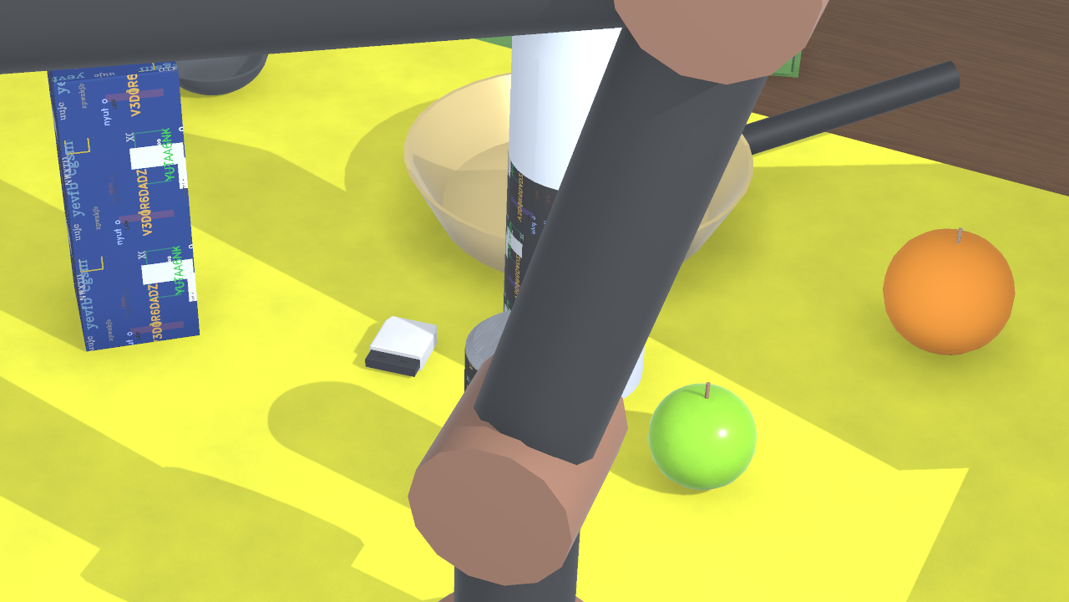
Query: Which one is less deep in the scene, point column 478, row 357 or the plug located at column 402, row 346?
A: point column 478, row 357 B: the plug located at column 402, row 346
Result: A
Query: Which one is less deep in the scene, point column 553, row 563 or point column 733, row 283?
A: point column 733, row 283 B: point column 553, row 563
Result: B
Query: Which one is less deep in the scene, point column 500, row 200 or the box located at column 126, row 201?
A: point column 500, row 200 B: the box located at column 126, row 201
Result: B
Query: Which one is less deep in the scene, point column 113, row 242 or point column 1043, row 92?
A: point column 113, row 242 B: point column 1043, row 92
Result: A
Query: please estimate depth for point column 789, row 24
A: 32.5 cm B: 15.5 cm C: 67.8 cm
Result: C
